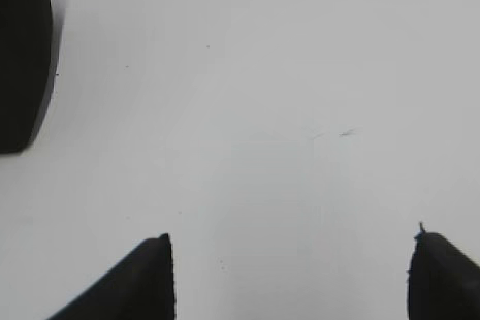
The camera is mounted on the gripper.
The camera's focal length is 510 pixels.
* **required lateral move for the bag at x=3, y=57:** left
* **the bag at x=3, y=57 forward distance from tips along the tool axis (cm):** 24.5
